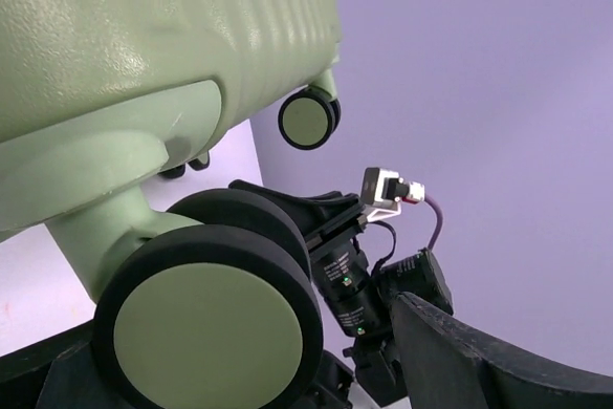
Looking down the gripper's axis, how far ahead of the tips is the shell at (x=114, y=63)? 1.2 cm.
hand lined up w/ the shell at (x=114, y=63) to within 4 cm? No.
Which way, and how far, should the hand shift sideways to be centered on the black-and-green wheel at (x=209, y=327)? Left: 1.5 cm.
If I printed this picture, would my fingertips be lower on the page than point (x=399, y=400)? No.
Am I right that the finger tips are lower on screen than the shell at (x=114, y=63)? Yes.
